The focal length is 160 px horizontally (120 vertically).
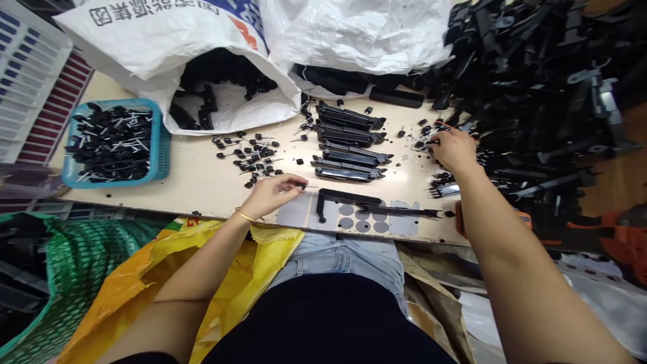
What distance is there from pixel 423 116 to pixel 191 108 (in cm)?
57.7

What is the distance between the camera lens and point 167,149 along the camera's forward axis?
369 mm

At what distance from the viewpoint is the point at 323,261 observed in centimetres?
32.9

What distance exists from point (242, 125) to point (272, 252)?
1.274 feet

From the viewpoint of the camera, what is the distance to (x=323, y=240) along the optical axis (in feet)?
1.354

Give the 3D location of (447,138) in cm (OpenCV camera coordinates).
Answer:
(24.7, -11.9, 31.0)

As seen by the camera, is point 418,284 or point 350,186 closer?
point 350,186

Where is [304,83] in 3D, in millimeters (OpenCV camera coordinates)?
(-42, -314, 373)

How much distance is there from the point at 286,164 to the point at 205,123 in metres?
0.226

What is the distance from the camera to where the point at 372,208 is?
1.112 feet

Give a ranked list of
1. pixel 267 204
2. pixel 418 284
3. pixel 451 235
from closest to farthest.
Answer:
pixel 267 204 < pixel 451 235 < pixel 418 284

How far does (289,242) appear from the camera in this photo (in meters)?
0.373

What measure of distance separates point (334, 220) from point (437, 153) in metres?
0.288

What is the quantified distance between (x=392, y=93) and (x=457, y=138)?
215 millimetres

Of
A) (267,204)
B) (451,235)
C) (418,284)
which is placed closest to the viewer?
(267,204)

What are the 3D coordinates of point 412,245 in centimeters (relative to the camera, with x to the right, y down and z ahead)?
(48.3, 43.1, 84.6)

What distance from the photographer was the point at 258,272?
0.336 meters

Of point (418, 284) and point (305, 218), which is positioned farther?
point (418, 284)

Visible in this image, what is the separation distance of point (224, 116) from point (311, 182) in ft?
0.979

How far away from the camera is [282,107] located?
368 mm

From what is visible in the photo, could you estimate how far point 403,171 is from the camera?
37.6cm

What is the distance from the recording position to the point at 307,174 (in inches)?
14.85

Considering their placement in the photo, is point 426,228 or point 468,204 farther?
point 426,228
